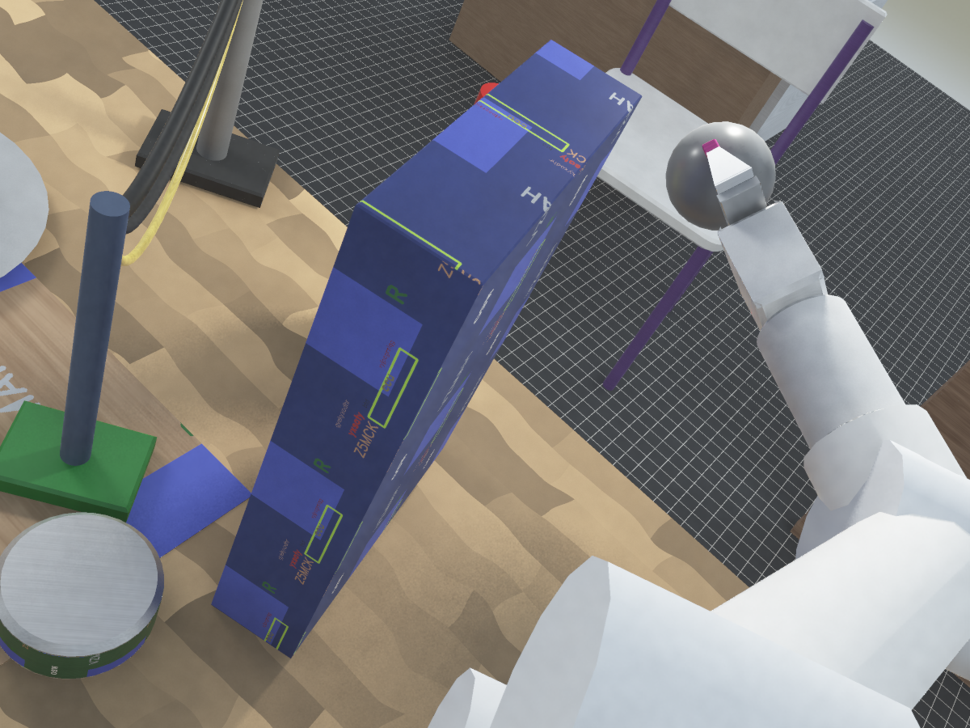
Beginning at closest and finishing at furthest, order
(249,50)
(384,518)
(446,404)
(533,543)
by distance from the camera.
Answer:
(446,404)
(384,518)
(533,543)
(249,50)

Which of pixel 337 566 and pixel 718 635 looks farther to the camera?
pixel 337 566

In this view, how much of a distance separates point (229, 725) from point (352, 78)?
2341mm

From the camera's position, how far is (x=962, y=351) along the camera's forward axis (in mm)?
2901

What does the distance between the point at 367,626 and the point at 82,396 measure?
0.704 feet

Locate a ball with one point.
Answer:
(697, 175)

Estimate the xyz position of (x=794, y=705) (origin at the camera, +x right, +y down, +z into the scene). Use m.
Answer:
(0.078, 0.087, 0.252)

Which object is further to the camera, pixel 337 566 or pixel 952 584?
pixel 337 566

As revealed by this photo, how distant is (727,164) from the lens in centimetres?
55.5

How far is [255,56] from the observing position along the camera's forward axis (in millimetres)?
2564

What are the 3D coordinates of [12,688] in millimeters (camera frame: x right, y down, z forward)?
(-242, 166, 509)

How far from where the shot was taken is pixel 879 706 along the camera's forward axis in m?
0.269

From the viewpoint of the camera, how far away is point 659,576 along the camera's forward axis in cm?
71.7

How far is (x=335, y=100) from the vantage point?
2565 millimetres

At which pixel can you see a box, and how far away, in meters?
(414, 331), 0.391 meters

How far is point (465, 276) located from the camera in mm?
365

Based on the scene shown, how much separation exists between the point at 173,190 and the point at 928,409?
5.155 feet

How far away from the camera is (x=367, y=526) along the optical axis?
52.2 centimetres

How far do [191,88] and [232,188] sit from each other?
214 mm
